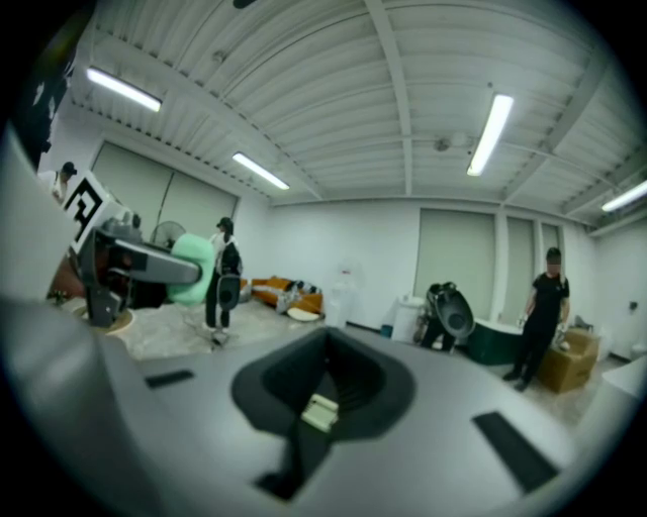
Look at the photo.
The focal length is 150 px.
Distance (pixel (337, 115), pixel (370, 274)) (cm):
254
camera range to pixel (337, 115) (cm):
138
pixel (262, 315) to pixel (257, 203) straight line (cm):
303
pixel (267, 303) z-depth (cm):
342
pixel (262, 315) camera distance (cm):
264
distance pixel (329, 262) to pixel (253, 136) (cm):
261
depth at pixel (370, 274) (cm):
283
